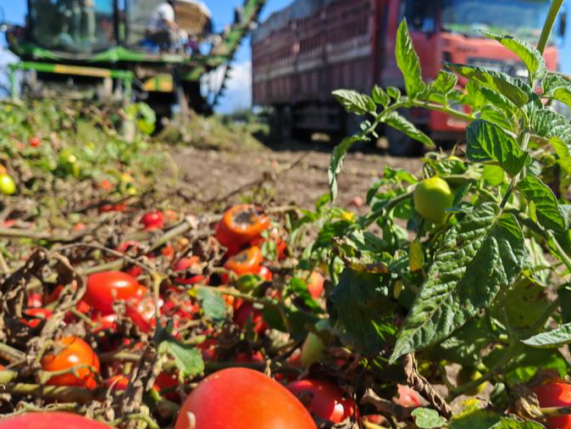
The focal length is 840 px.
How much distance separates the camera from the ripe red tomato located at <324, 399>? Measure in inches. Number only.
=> 21.5
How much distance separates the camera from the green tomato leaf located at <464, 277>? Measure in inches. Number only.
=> 18.2
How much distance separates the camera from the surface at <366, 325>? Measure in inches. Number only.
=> 21.4
